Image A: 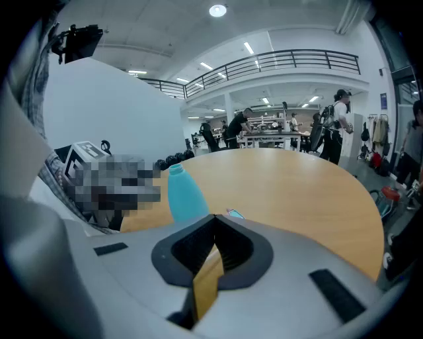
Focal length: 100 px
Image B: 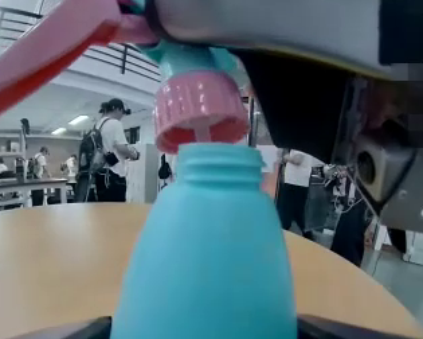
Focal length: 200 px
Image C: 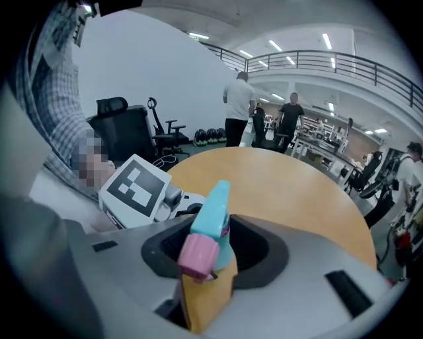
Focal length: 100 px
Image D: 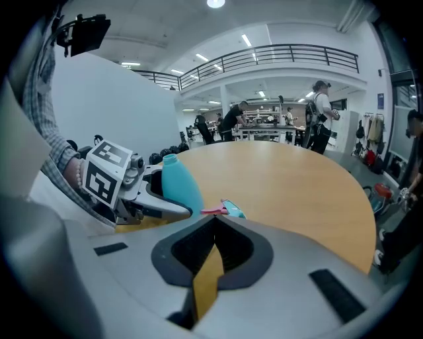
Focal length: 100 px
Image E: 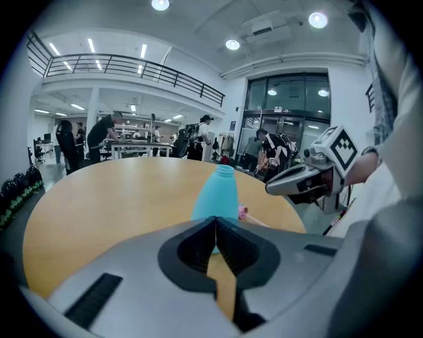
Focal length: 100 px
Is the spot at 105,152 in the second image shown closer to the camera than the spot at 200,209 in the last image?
no
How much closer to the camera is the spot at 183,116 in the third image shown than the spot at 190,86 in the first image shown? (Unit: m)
1.86 m
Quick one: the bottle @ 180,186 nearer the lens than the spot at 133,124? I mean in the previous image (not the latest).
yes
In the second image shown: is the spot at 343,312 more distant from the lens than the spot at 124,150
no
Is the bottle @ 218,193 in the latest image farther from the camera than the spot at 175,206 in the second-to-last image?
no
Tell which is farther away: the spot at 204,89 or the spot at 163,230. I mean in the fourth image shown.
the spot at 204,89
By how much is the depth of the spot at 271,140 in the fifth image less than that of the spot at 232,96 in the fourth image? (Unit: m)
2.30 m
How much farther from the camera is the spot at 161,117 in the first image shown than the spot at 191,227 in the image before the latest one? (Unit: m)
2.33 m
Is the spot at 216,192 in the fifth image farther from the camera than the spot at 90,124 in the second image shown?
no
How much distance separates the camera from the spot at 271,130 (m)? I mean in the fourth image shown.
1.85 m
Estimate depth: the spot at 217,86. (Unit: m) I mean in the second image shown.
0.08 m
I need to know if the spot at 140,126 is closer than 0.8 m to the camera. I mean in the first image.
no
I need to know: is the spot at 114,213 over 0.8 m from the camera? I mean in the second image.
no
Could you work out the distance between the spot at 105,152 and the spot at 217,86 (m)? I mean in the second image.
1.85 m
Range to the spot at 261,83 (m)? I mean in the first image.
2.62 m
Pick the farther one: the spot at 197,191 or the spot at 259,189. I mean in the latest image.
the spot at 259,189
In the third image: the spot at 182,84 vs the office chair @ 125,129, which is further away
the spot at 182,84
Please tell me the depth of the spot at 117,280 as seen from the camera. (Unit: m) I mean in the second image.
0.20 m
